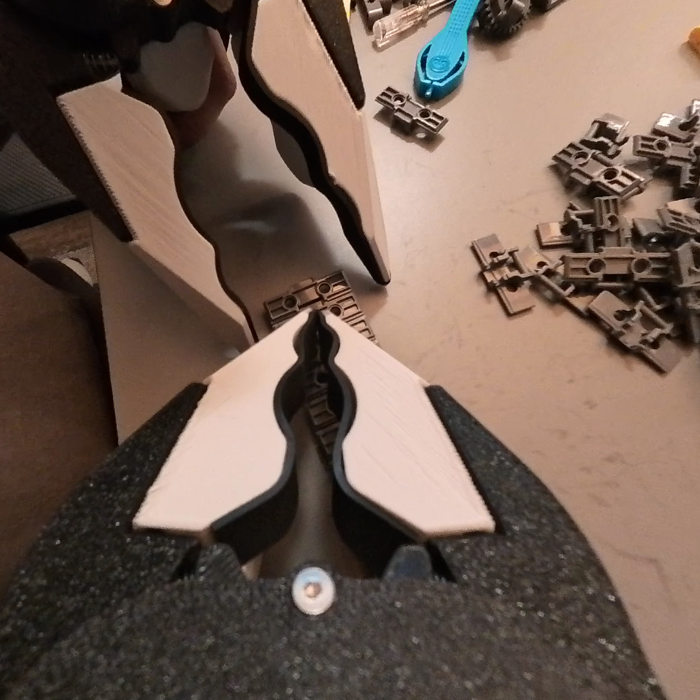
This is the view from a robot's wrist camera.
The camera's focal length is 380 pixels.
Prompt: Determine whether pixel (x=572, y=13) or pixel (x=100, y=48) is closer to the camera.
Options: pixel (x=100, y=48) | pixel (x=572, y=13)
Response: pixel (x=100, y=48)

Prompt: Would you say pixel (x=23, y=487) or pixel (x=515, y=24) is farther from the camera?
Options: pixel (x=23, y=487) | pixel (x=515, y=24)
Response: pixel (x=515, y=24)

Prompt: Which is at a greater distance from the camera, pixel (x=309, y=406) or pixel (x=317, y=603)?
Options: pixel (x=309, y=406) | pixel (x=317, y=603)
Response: pixel (x=309, y=406)

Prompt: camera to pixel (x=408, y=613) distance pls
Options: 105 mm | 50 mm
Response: 50 mm

